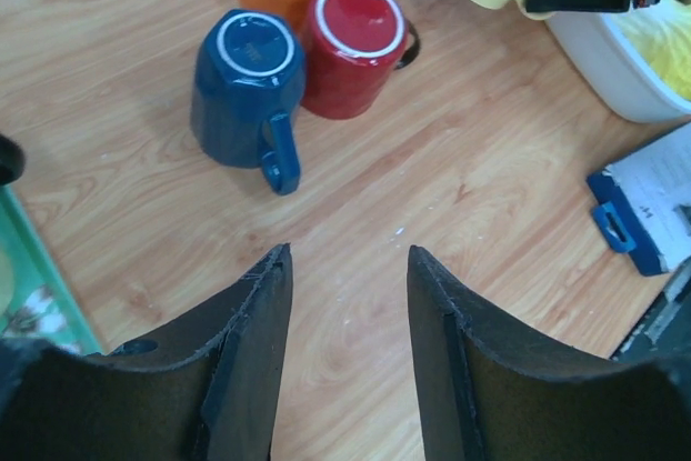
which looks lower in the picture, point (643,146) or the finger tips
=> the finger tips
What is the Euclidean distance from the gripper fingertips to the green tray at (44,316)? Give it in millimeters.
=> 270 millimeters
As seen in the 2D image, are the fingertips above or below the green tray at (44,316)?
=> above
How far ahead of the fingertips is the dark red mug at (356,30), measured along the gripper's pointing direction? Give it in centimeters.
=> 24.7 centimeters
